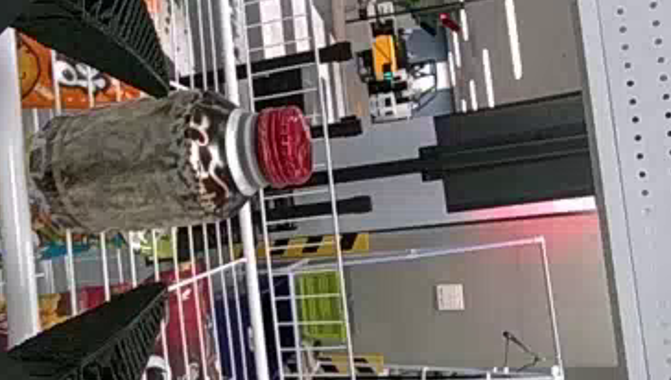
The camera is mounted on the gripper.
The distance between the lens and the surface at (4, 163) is 0.173 m.
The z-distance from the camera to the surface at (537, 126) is 1.316 m.
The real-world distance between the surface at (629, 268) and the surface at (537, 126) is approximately 1.084 m.
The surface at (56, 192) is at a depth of 0.180 m.
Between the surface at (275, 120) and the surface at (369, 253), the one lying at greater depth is the surface at (369, 253).
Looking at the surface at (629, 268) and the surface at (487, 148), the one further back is the surface at (487, 148).
